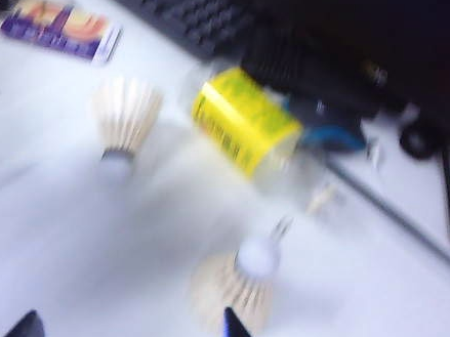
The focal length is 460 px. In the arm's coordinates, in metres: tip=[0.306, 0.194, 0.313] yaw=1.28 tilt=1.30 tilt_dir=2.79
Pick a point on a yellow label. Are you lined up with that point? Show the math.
Yellow label: pixel (234, 112)
Spot straight below the gripper: below the picture
Gap right in the picture ≈ 0.088 m
Gap up in the picture ≈ 0.244 m
Picture right, in the arm's axes = (cos(yaw), sin(yaw)) = (cos(1.28), sin(1.28)) = (0.287, 0.958)
Picture up, in the arm's axes = (-sin(yaw), cos(yaw)) = (-0.958, 0.287)
Move = gap right × picture right + gap up × picture up = 0.088 × (0.287, 0.958) + 0.244 × (-0.958, 0.287) = (-0.208, 0.154) m
Goal = tip + move = (0.306, 0.194) + (-0.208, 0.154) = (0.098, 0.348) m
Distance to move = √((-0.208)² + 0.154²) = 0.259 m
Lined up (within 0.02 m)? 0.259 ≥ 0.02, so no
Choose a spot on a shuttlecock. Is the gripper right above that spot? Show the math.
Shuttlecock: pixel (125, 103)
Spot straight below the gripper: below the picture
Gap right in the picture ≈ -0.004 m
Gap up in the picture ≈ 0.243 m
Picture right, in the arm's axes = (cos(yaw), sin(yaw)) = (cos(1.28), sin(1.28)) = (0.287, 0.958)
Picture up, in the arm's axes = (-sin(yaw), cos(yaw)) = (-0.958, 0.287)
Move = gap right × picture right + gap up × picture up = -0.004 × (0.287, 0.958) + 0.243 × (-0.958, 0.287) = (-0.234, 0.066) m
Goal = tip + move = (0.306, 0.194) + (-0.234, 0.066) = (0.072, 0.260) m
Distance to move = √((-0.234)² + 0.066²) = 0.243 m
Lined up (within 0.02 m)? 0.243 ≥ 0.02, so no
